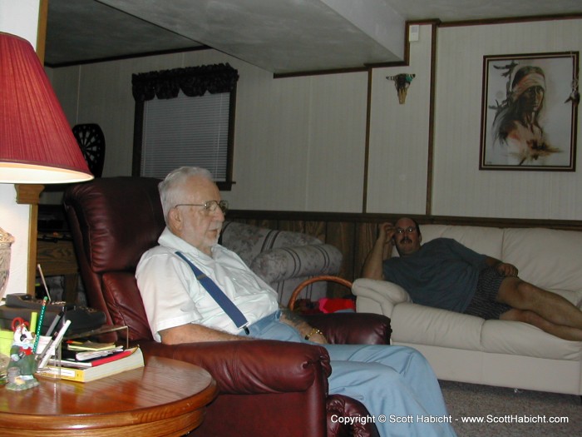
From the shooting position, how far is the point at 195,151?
5.92 metres

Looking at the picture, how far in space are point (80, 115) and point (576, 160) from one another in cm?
496

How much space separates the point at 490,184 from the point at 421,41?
1274mm

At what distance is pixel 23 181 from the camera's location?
154cm

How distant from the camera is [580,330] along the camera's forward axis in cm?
327

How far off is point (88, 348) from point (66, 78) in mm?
5980

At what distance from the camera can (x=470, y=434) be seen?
2721 millimetres

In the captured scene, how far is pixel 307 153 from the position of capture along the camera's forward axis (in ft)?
17.5

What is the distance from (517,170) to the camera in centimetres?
461

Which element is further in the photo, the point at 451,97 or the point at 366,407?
the point at 451,97

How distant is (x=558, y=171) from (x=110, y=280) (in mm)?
3664

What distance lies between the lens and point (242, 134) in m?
5.69

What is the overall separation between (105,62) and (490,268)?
464cm

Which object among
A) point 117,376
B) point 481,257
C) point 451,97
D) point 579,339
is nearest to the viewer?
point 117,376

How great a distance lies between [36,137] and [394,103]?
4040mm

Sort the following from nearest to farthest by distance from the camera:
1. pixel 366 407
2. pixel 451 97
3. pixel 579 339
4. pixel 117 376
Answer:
pixel 117 376 → pixel 366 407 → pixel 579 339 → pixel 451 97

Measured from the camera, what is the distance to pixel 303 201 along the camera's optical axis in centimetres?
536

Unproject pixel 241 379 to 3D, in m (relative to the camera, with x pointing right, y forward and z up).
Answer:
(-0.13, 1.62, -0.43)

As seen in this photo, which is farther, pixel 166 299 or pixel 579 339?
pixel 579 339

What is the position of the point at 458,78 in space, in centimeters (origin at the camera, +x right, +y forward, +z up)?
(132, 480, 110)

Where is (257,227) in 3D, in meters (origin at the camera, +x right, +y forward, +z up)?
(-0.28, 5.00, -0.08)

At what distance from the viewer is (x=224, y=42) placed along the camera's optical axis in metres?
4.54

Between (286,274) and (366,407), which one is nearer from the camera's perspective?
(366,407)
